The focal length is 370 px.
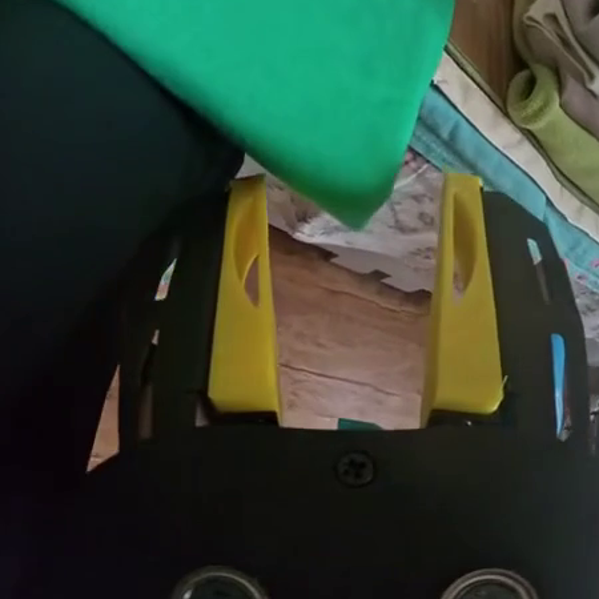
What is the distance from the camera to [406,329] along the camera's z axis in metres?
0.94

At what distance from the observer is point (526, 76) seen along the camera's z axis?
248mm

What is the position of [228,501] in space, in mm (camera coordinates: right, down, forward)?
(-11, 30, 53)

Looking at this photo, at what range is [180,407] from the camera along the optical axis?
2.73 inches

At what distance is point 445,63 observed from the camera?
223 millimetres

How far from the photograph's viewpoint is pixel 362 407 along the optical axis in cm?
88.1

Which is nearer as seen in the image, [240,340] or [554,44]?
[240,340]

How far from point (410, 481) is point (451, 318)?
3.5 cm

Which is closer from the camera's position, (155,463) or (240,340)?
(155,463)

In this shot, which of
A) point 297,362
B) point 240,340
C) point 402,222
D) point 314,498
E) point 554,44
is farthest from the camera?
point 297,362

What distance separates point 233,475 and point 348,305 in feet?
2.75

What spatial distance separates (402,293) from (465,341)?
90.0 centimetres

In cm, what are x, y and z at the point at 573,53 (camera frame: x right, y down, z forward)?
(24.6, -20.5, 22.4)

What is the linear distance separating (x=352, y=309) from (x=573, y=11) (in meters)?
0.74

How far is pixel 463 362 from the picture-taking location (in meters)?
0.07

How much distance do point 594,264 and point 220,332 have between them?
49.3 centimetres

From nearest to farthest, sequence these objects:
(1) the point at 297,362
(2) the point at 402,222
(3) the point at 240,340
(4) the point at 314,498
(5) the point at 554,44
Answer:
(4) the point at 314,498, (3) the point at 240,340, (5) the point at 554,44, (2) the point at 402,222, (1) the point at 297,362

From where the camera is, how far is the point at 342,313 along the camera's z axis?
0.88 meters

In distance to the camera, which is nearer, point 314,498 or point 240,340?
point 314,498

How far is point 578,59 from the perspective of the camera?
0.718 ft

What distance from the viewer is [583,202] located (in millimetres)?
333

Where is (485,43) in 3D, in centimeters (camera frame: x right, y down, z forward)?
(17.2, -23.0, 26.0)

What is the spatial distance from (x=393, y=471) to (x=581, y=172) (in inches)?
14.83
